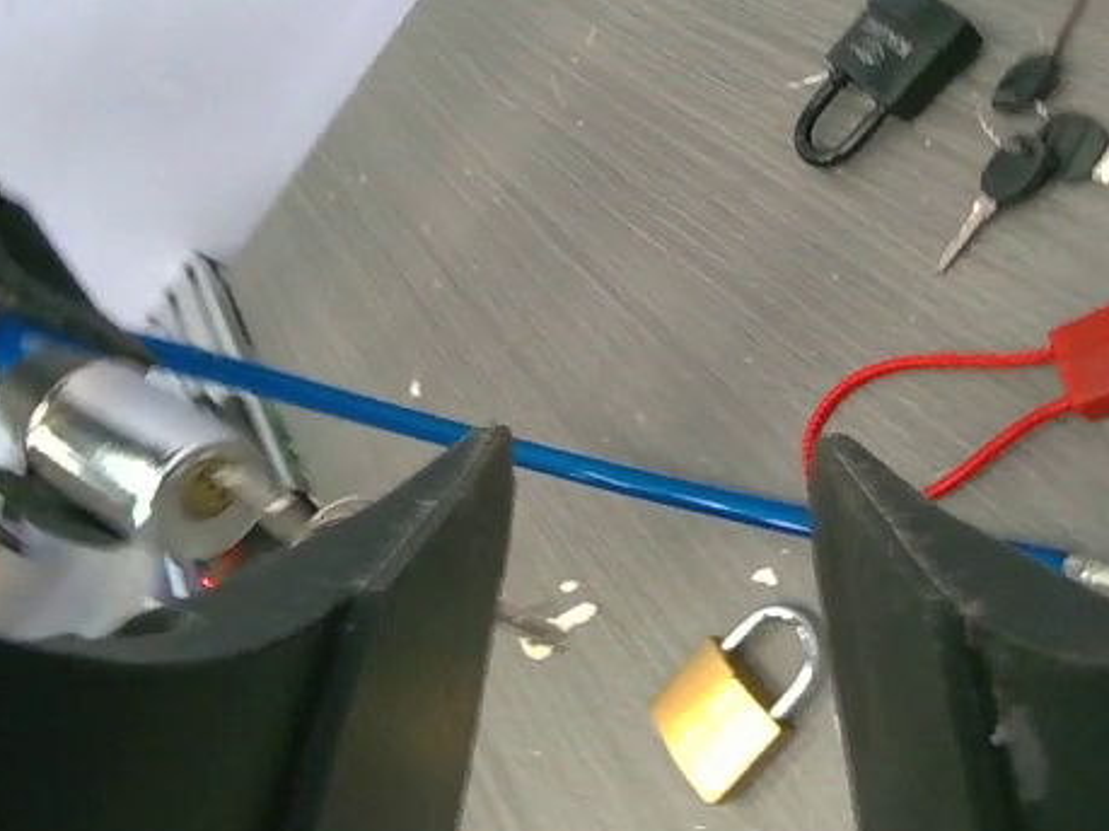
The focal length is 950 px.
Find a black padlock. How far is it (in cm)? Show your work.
Location: (909, 47)
Edge pixels: (821, 164), (942, 1)
Span in pixels = √((942 − 821)² + (164 − 1)²) = 203 px
Real span ≈ 8.4 cm
Depth = focal length × real span / span in pixels = 950 × 8.4 / 203 = 39.3 cm
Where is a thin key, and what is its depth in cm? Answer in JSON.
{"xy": [1028, 85], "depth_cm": 37.8}
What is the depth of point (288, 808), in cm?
6.7
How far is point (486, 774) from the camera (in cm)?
43.1
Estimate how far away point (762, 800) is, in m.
0.347
